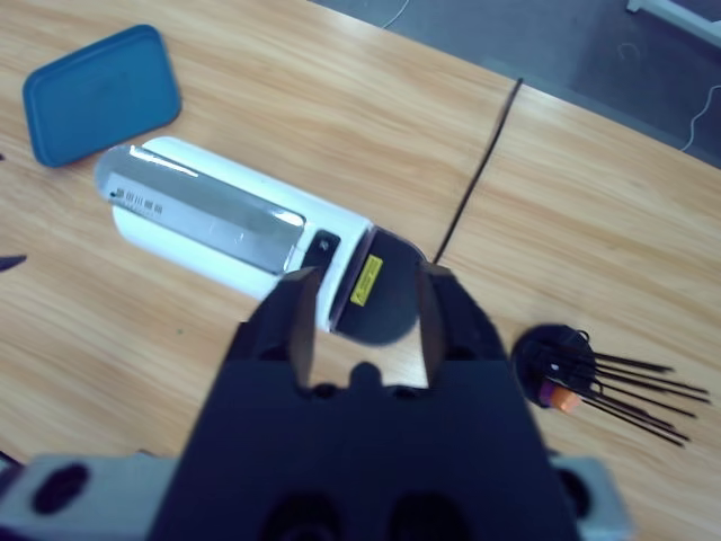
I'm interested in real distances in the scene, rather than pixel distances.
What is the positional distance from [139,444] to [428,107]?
24.70 inches

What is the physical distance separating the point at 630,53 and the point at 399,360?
1.619 meters

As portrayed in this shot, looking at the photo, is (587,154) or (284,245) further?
(587,154)

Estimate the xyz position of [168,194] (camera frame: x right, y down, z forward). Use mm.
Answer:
(-153, -70, 255)

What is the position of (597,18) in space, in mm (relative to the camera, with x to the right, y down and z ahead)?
(901, -1055, 1278)

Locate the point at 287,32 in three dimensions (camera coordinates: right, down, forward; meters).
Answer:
(-0.122, -0.380, 0.496)

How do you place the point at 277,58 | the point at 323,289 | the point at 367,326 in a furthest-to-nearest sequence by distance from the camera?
the point at 277,58 → the point at 367,326 → the point at 323,289

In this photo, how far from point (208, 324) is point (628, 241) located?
0.596 m

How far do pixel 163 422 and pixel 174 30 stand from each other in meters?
0.580

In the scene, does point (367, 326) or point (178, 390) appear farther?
point (178, 390)

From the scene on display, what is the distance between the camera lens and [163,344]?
18.48 inches

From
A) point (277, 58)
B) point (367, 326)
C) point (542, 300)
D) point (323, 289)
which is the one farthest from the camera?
point (277, 58)

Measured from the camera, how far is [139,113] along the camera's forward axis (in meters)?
0.492

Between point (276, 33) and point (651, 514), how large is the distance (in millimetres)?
867

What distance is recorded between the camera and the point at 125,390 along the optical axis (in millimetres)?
466

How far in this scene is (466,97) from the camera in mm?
482

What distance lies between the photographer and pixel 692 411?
0.444 m

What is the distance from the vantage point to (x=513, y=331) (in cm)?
45.9

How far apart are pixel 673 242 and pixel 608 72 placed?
3.980ft

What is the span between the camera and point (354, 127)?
0.484 meters

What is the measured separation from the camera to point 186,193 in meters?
0.256

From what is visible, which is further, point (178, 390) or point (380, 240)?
point (178, 390)

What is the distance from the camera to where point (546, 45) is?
1.277m
